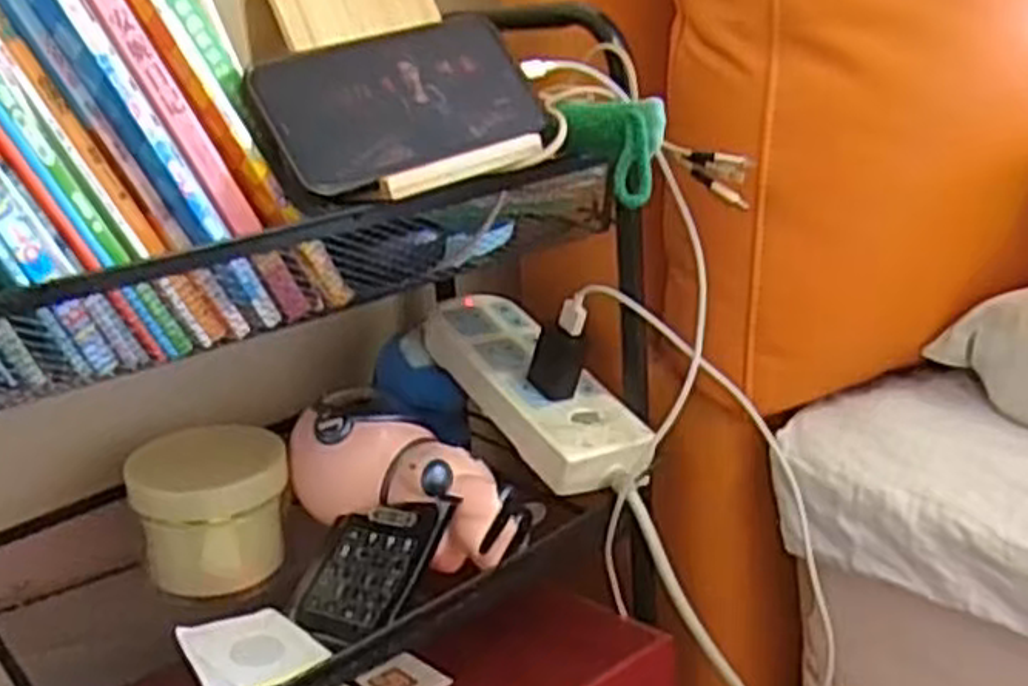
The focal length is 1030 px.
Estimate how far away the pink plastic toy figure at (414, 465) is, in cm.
65.5
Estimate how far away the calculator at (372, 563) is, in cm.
60.8
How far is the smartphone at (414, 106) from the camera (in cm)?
50.7
